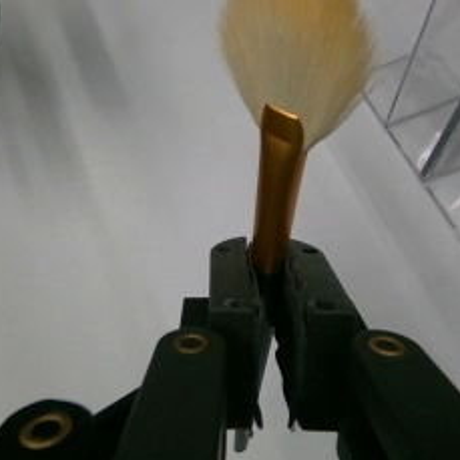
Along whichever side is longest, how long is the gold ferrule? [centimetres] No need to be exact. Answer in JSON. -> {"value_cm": 3}
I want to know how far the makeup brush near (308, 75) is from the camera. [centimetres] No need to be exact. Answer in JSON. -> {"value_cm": 8}
